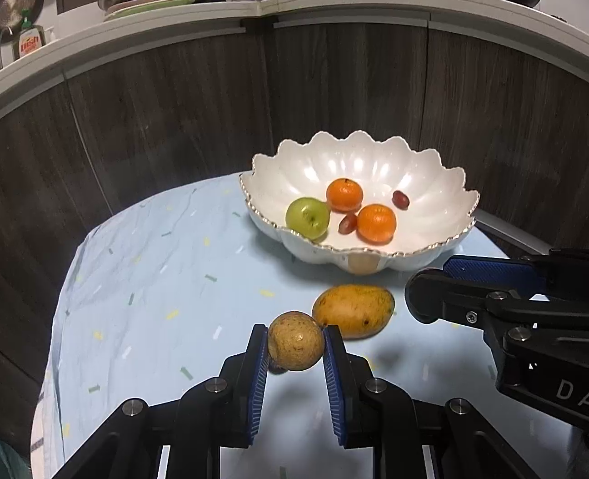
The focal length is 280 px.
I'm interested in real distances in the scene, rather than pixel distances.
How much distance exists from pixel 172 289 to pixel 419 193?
1.135 feet

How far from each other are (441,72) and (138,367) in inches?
22.61

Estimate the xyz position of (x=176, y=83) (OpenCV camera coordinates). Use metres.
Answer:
(-0.227, -0.308, 0.450)

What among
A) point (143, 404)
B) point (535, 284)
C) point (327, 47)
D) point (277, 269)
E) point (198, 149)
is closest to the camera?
point (143, 404)

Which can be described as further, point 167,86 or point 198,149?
point 198,149

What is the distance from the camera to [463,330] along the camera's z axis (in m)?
0.218

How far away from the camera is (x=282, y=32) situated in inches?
19.67

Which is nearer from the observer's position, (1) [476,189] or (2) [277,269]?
(2) [277,269]

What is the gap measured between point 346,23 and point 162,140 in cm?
41.9

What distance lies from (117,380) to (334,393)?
0.740 feet

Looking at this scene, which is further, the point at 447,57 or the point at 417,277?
the point at 447,57

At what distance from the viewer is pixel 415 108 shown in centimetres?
43.1

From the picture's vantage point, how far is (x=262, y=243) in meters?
0.333

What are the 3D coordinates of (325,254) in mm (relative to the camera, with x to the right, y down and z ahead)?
(26, 12, 238)

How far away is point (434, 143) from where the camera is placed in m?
0.444

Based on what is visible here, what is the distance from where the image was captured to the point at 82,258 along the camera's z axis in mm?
328

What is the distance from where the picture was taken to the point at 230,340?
234mm

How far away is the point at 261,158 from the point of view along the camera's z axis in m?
0.370

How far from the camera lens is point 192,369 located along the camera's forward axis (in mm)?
211

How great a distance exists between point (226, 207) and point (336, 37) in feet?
1.297

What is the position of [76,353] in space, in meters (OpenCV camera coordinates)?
(-0.234, 0.115, 0.212)

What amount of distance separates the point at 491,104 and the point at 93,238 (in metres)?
0.667

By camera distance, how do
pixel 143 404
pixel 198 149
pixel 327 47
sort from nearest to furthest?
pixel 143 404
pixel 327 47
pixel 198 149
